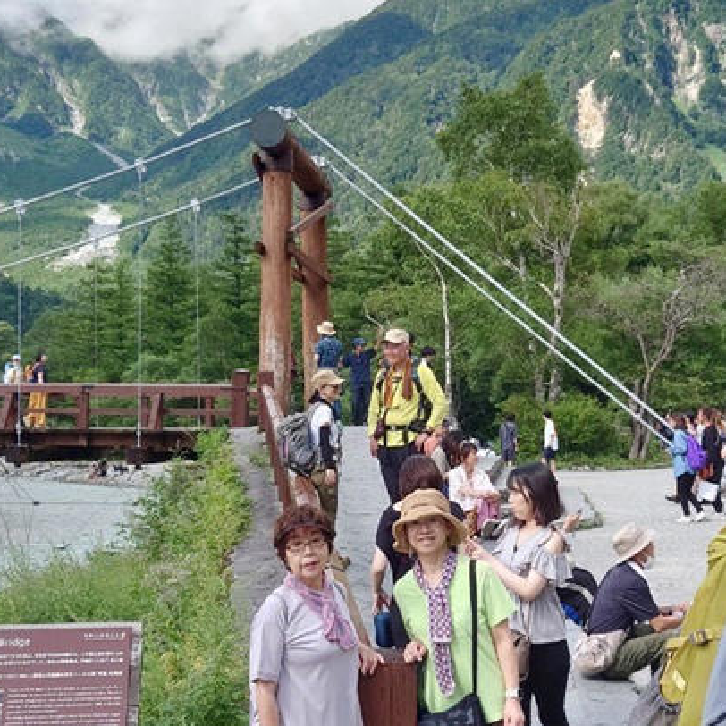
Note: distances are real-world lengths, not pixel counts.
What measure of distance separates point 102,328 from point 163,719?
165ft

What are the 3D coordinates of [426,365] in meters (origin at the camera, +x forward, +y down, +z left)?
(7.65, 0.02, -0.42)

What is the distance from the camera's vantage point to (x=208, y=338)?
46.3 metres

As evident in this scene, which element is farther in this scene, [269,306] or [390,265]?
[390,265]

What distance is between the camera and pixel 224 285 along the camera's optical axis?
47.7 m

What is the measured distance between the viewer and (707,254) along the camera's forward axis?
32313mm

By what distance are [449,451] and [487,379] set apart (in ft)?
99.9

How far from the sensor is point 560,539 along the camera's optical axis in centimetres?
446

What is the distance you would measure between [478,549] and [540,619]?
54cm

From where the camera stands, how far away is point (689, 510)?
1382 centimetres

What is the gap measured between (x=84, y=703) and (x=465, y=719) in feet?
4.61

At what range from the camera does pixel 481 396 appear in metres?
39.6

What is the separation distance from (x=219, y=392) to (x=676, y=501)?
7.06m

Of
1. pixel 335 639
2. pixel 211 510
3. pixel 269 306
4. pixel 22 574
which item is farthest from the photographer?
pixel 269 306

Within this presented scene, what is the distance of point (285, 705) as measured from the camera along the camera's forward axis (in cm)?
336

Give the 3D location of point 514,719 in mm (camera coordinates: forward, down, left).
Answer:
(3468, 1090, -461)

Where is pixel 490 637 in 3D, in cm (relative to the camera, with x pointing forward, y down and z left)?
(359, 87, -40)

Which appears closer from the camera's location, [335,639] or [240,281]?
[335,639]

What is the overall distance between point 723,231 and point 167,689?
49.1 metres

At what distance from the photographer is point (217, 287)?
4776cm

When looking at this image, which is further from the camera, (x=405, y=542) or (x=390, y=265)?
(x=390, y=265)

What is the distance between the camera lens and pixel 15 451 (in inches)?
673

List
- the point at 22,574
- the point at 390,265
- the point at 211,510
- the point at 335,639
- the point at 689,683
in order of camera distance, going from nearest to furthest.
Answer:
1. the point at 689,683
2. the point at 335,639
3. the point at 22,574
4. the point at 211,510
5. the point at 390,265
